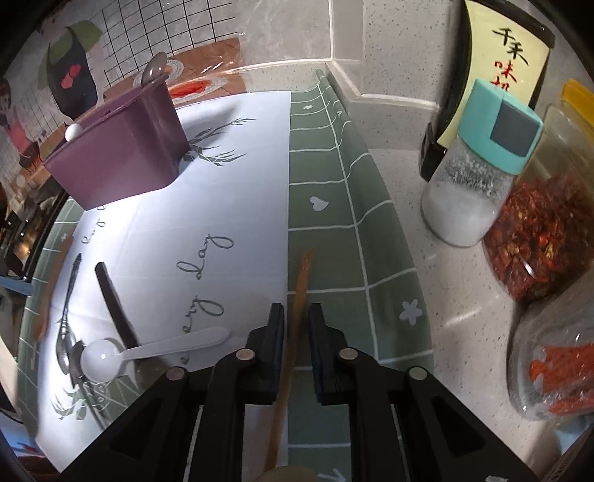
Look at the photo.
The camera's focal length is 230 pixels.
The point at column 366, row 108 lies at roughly 177mm from the camera.
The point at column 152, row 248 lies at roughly 167mm from the camera.
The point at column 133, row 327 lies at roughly 131mm from the camera.
